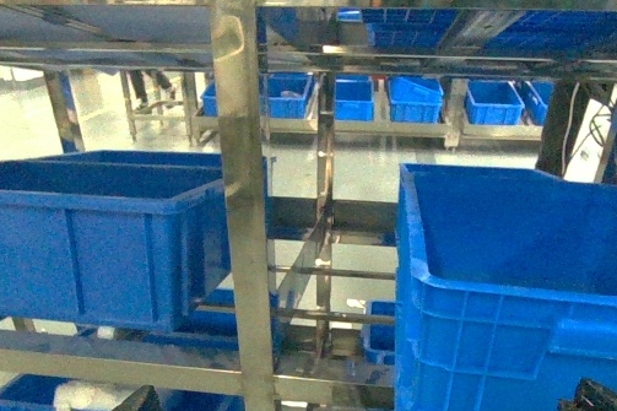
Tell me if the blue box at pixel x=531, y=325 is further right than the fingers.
Yes.
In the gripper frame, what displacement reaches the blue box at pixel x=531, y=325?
14.8 cm right, then 14.9 cm down, then 22.7 cm forward.
